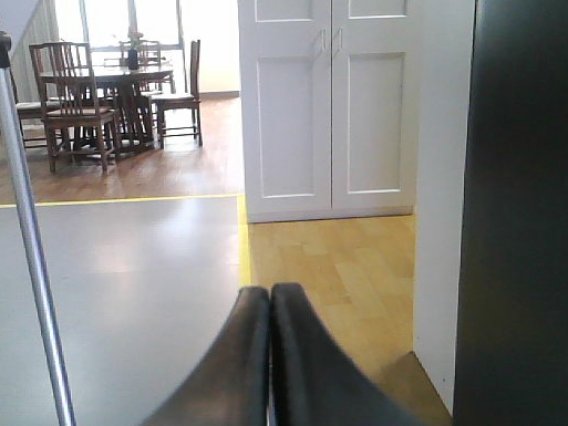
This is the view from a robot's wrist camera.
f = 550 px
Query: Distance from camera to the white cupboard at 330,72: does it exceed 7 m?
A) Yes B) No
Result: B
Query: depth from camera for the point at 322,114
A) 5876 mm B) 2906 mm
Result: B
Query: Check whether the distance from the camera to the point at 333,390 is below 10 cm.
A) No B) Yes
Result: B
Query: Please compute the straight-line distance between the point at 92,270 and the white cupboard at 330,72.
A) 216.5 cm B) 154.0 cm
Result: B
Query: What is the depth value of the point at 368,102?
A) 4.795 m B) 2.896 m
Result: B
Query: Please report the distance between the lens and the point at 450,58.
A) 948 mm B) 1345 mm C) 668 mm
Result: B
